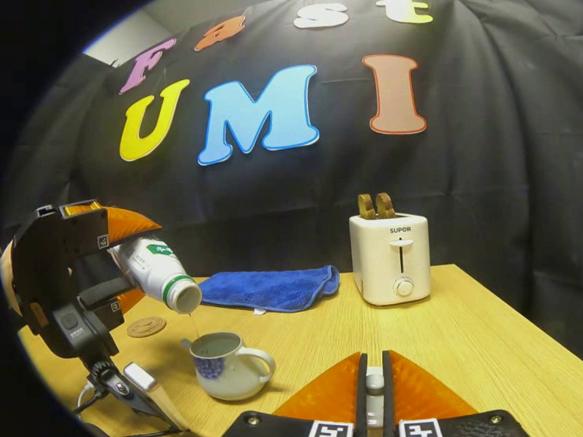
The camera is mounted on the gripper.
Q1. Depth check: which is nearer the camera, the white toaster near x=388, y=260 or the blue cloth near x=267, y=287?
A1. the white toaster

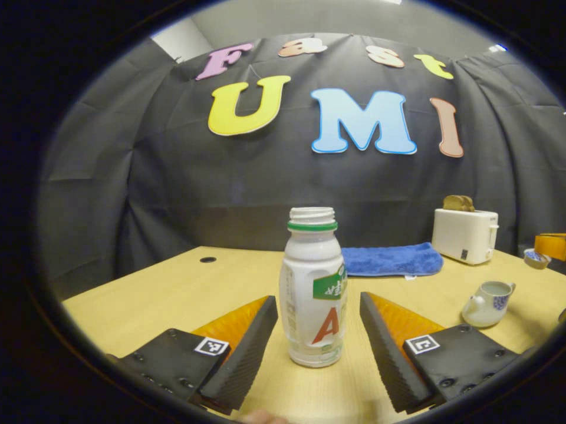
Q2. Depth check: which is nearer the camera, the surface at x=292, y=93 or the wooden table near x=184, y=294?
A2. the wooden table near x=184, y=294

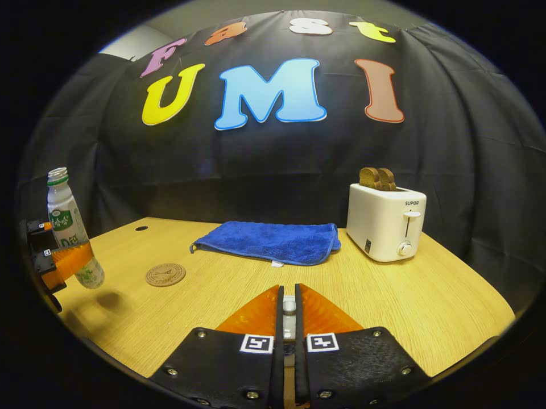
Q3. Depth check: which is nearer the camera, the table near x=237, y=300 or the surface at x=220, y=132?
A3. the table near x=237, y=300

